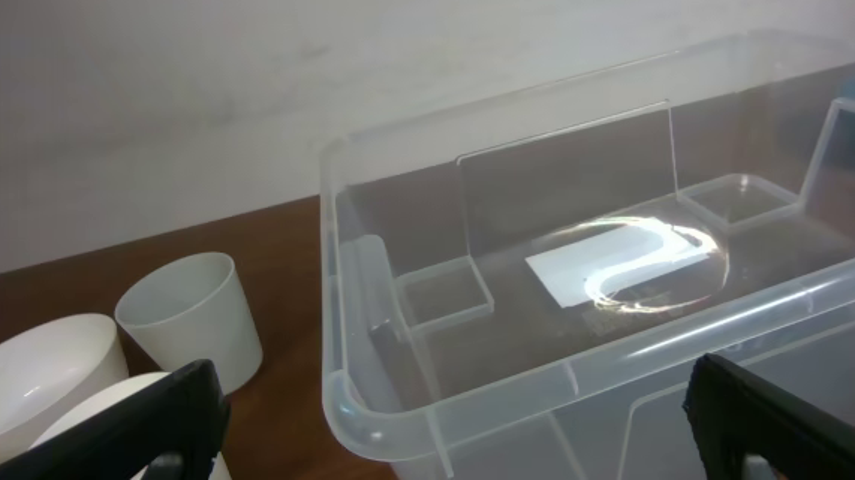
- Which border of the frame, left or right, lies furthest from the white plastic cup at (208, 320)?
= right
- If the robot's leftward approach in the camera view was meant to end in line with the white plastic cup, which error did it make, stopped short or overshot?
= stopped short
- If the right half of the photo were blacked out, could you still see the part of the white bowl at (59, 362)?
= yes
